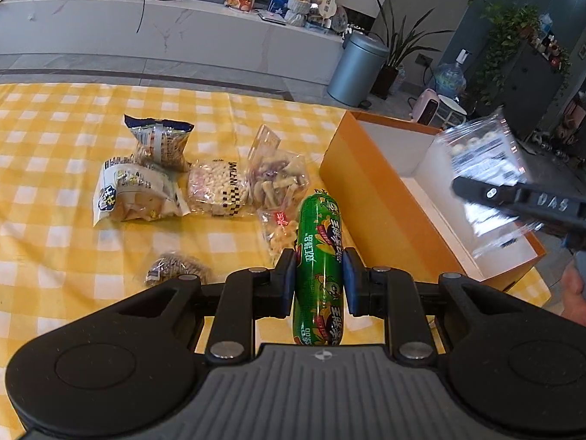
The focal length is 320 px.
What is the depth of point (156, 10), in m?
1.266
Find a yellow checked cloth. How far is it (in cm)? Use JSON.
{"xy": [56, 165], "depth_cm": 30.2}
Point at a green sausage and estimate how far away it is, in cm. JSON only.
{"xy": [317, 314], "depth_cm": 11.5}
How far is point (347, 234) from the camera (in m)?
0.423
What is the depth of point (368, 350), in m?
0.060
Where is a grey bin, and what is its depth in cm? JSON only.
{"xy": [365, 55], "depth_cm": 168.2}
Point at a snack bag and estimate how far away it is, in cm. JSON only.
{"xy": [161, 139], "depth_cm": 32.1}
